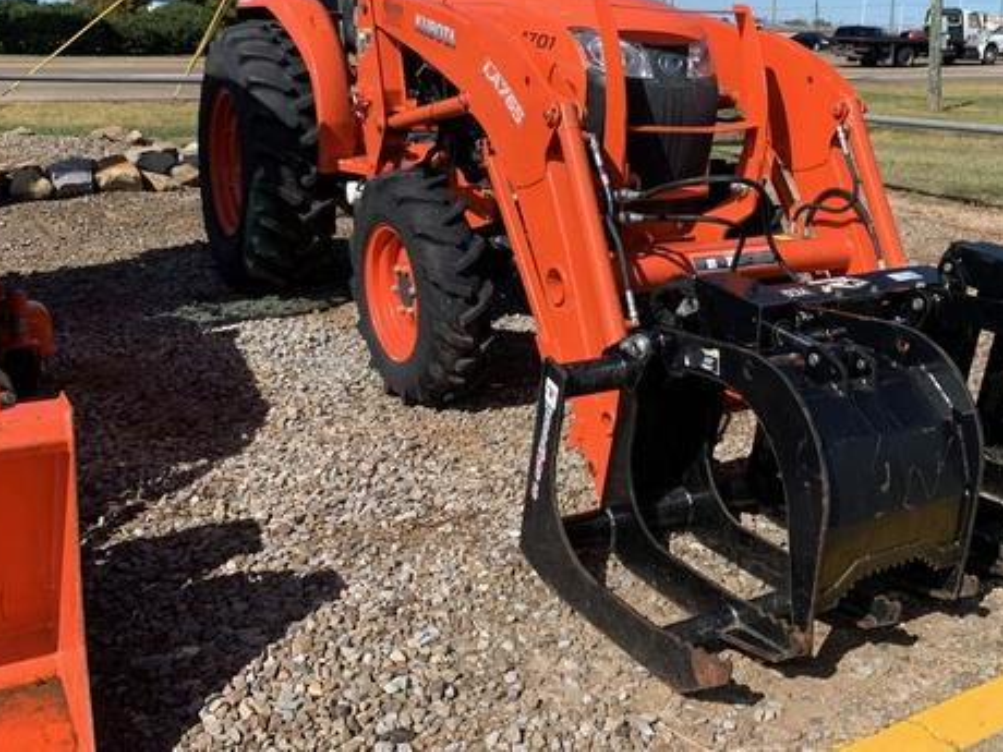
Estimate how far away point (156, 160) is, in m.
10.78
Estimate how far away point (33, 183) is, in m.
10.02
